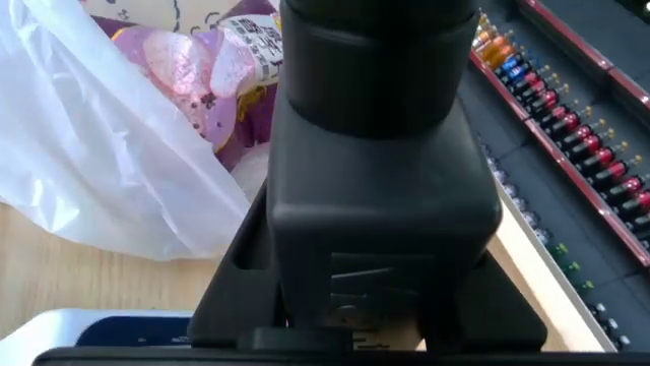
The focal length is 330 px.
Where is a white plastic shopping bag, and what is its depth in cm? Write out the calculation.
Pixel: (116, 178)
Edge pixels: (20, 210), (153, 87)
Apparent size = √((153 − 20)² + (210 − 87)²) = 181 px
Physical size ≈ 7.9 cm
Distance from the camera = focal length × physical size / apparent size = 330 × 7.9 / 181 = 14.4 cm
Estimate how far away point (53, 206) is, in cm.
14.8
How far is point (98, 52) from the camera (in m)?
0.13
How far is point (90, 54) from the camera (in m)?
0.13
